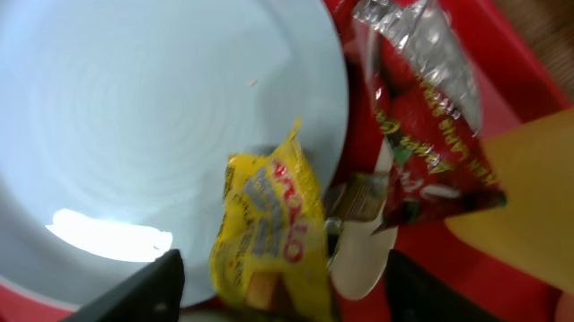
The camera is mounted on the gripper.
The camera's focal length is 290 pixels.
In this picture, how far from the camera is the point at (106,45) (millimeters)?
About 141 mm

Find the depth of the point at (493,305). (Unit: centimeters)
About 15.6 cm

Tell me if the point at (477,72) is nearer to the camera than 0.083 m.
No

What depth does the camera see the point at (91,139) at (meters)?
About 0.139 m

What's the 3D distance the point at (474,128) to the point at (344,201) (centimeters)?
About 6.9 cm

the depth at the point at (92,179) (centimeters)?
About 13.7 cm

